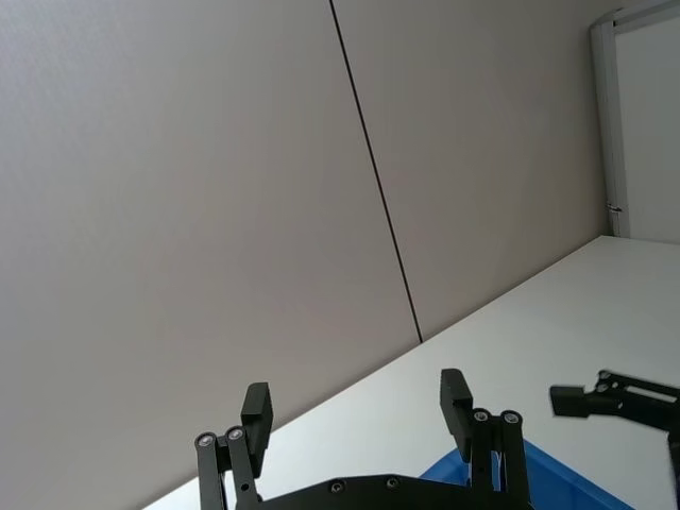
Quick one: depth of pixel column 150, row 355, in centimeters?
That's 43.5 centimeters.
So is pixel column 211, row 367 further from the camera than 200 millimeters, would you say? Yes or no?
yes
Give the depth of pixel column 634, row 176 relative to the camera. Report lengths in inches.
26.2 inches or so.
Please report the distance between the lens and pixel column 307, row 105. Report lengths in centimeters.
It's 48.0 centimeters away.
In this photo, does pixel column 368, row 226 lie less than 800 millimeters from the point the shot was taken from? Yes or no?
yes
